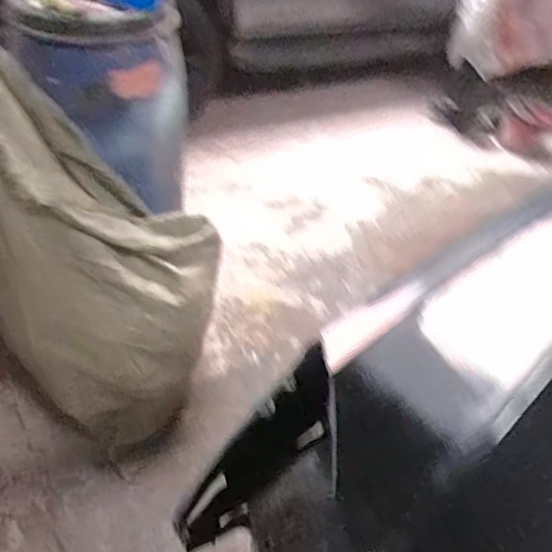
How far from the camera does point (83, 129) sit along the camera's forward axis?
149.6cm

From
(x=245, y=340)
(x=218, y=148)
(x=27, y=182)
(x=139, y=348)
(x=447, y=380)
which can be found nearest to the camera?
(x=447, y=380)

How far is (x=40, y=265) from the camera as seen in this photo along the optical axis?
1386 millimetres

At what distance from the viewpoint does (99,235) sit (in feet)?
4.22

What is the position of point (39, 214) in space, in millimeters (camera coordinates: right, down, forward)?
(-574, -149, 1246)

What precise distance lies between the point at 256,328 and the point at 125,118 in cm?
85.7

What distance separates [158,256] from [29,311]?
445 millimetres

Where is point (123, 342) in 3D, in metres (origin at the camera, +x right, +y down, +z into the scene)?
(-0.409, 0.178, 1.393)

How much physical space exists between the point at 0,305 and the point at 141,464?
631mm

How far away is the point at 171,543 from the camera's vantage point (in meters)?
1.31

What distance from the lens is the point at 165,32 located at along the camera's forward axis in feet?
4.25

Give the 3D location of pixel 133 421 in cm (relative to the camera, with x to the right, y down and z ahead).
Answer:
(-39.5, 40.2, 144.9)

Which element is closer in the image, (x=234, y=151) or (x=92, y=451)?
(x=92, y=451)

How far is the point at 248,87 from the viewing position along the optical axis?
2.64 metres

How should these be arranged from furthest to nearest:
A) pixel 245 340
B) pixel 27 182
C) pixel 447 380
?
1. pixel 245 340
2. pixel 27 182
3. pixel 447 380

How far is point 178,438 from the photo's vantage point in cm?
144.5

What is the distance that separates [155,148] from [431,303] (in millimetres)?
1182

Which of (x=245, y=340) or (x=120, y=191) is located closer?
(x=120, y=191)

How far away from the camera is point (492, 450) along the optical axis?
48.4 cm

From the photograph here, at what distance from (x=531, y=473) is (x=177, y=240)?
3.592 ft

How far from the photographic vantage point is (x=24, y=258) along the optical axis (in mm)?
1401

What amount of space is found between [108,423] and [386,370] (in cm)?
110.7
